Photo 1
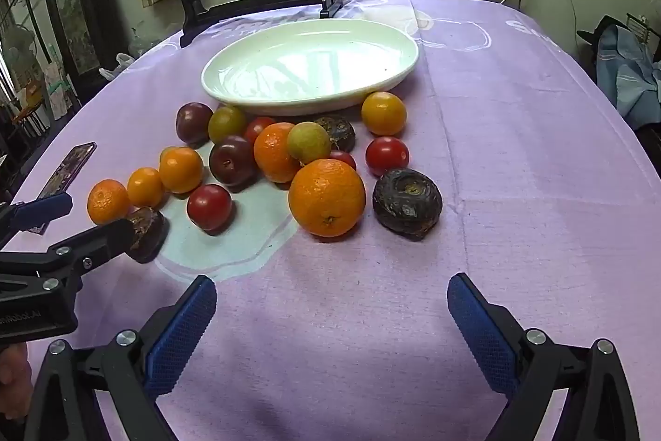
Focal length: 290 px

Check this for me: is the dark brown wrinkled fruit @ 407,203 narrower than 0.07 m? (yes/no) Yes
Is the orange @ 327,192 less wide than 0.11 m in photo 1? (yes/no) Yes
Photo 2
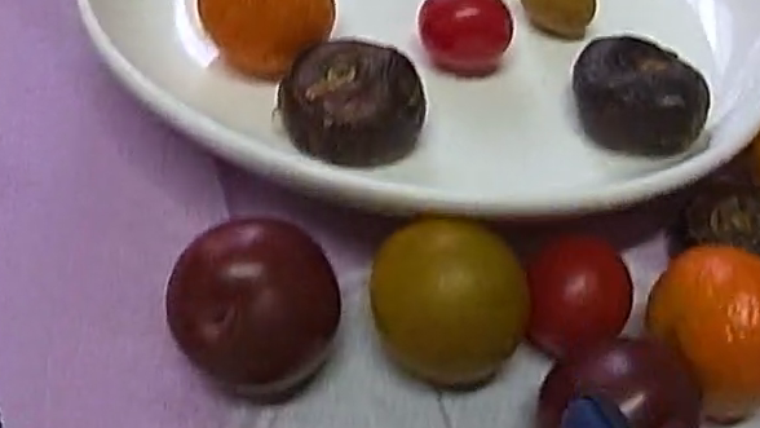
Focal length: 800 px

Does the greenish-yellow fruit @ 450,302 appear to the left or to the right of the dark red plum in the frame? Right
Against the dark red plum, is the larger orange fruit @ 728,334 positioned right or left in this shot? Right
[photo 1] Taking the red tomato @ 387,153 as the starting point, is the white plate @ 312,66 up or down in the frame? Up
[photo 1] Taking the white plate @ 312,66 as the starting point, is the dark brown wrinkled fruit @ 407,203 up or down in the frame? Down
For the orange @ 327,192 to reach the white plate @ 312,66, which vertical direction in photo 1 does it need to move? Up
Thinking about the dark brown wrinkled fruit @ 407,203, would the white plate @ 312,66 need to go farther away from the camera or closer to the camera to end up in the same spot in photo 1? Closer
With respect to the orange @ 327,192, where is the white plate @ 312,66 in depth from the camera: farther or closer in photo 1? Farther
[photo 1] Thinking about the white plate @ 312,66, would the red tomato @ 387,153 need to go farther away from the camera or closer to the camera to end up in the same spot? Farther
